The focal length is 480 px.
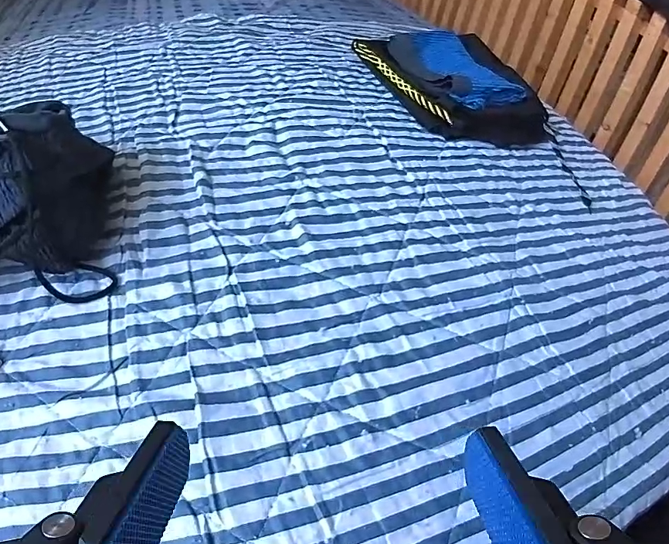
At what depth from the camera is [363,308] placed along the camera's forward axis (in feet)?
1.10

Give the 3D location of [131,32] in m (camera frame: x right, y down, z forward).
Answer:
(-0.319, -0.389, 0.647)

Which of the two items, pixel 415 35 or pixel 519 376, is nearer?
pixel 519 376

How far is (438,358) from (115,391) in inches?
8.23

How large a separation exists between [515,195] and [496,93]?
0.514 ft

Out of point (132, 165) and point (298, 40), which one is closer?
point (132, 165)

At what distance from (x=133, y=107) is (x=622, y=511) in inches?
23.02

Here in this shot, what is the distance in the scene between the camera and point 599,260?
435 millimetres

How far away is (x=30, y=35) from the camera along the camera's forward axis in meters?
0.64

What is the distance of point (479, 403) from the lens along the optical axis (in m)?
0.29

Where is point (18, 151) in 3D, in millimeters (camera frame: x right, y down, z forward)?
(-205, -83, 256)

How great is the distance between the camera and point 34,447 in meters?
0.22

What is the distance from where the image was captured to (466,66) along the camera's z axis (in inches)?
23.43

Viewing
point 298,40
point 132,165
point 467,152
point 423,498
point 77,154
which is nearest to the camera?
point 423,498

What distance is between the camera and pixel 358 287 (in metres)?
0.35

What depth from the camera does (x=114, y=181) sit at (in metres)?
0.38

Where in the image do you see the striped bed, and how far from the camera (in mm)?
[324, 270], 352 mm

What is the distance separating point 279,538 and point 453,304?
0.21 m
